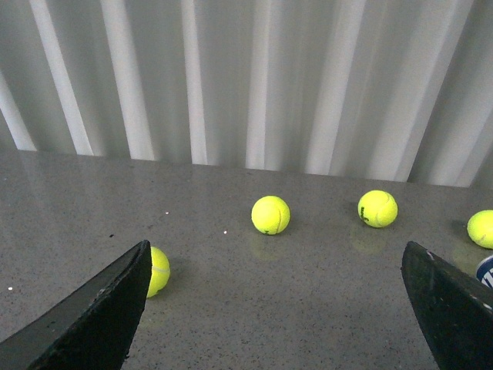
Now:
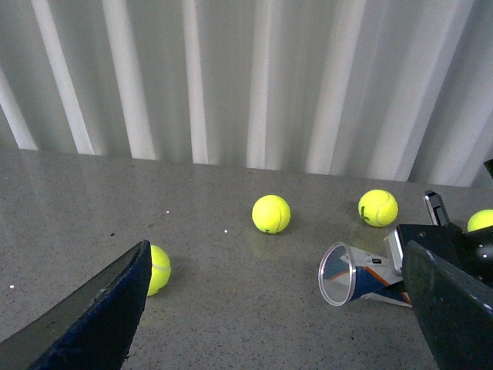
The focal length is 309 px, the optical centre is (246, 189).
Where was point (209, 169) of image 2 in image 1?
[209, 169]
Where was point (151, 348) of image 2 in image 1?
[150, 350]
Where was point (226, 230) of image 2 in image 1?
[225, 231]
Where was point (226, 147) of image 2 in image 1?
[225, 148]
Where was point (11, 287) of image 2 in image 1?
[10, 289]
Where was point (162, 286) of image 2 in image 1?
[161, 288]
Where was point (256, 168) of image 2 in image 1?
[256, 168]
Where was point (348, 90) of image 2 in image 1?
[347, 90]
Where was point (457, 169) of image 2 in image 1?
[457, 170]
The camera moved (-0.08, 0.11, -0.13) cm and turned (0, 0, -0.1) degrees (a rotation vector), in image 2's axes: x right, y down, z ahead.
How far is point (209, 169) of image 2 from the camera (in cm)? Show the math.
In image 1: (209, 169)
Lens distortion: small
Corrected for the turn = (209, 169) rotated by (0, 0, 0.1) degrees = (209, 169)
Disparity in x = 209 - 209 = 0 px, too small to triangulate
Depth ≈ 74.9 cm
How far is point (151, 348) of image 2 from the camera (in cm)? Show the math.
In image 1: (150, 350)
Lens distortion: small
Corrected for the turn = (150, 350) rotated by (0, 0, 0.1) degrees = (150, 350)
Disparity in y = 350 - 348 = 2 px, too small to triangulate
Depth ≈ 35.5 cm
